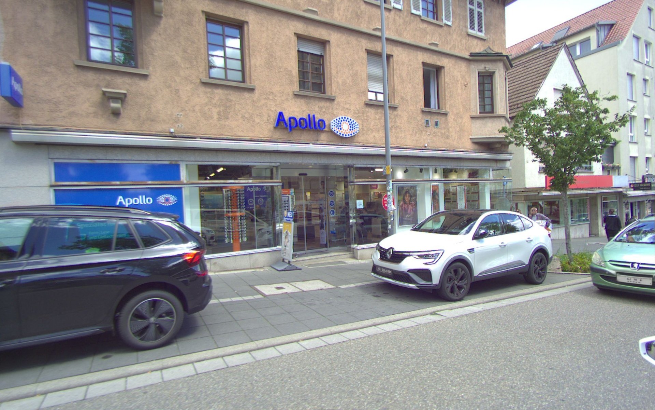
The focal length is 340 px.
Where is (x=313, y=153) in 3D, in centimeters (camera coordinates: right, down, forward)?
(-48, -149, 962)

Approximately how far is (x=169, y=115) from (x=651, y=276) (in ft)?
33.4

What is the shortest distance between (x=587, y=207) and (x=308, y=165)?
2031 centimetres

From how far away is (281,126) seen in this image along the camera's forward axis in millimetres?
9216

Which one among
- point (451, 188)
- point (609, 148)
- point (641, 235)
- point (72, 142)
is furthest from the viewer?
point (609, 148)

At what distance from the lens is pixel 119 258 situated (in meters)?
3.57

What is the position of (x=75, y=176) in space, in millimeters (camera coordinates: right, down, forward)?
(-5207, -602, 6860)

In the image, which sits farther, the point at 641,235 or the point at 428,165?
the point at 428,165

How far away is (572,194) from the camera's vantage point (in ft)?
64.5

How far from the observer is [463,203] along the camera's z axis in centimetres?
1337

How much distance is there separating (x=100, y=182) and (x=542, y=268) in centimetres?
977

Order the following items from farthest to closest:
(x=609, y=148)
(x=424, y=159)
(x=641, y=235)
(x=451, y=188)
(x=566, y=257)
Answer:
(x=609, y=148) → (x=451, y=188) → (x=424, y=159) → (x=566, y=257) → (x=641, y=235)

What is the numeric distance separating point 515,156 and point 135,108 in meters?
17.4

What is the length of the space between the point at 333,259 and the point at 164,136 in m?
5.31

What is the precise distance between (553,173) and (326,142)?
6788 mm

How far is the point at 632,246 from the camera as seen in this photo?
654 centimetres

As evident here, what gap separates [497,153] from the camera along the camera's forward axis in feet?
44.9

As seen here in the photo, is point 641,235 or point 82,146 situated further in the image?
point 641,235

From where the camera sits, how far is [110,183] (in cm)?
715

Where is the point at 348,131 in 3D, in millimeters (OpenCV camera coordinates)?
(550, -2220, 10153)

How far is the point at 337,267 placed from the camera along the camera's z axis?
8.67 meters

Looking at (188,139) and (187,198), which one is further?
(187,198)

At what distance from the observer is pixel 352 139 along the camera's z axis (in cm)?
1040
